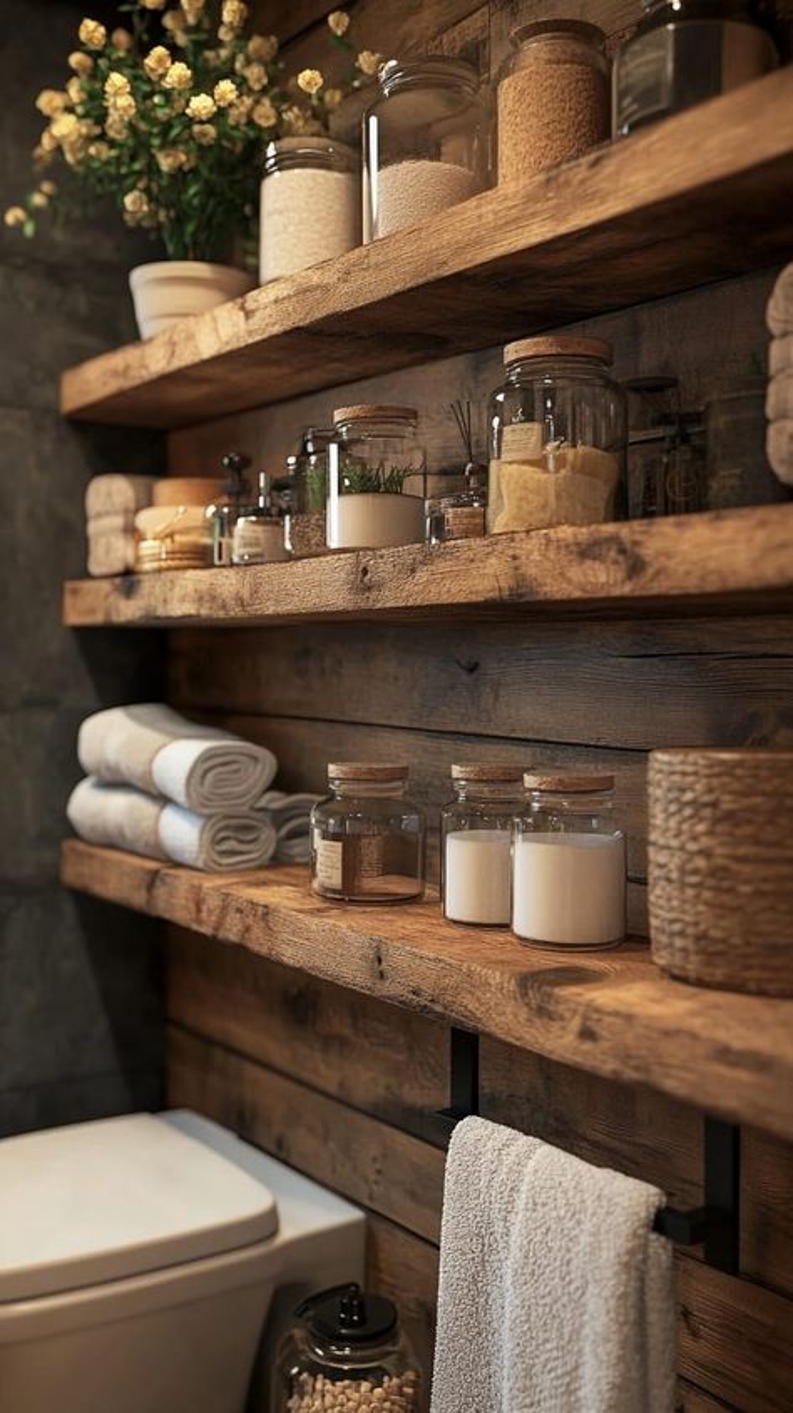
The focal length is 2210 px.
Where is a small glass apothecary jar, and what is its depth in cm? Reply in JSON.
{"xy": [556, 435], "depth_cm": 192.5}
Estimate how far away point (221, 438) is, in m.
2.670
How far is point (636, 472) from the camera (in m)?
1.942
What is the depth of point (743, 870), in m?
1.761
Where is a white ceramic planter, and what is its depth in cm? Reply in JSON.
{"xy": [181, 291], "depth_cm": 248.8}
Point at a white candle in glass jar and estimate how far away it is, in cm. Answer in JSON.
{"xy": [569, 888], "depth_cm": 193.6}
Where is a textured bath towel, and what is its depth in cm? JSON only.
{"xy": [168, 828], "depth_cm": 243.0}
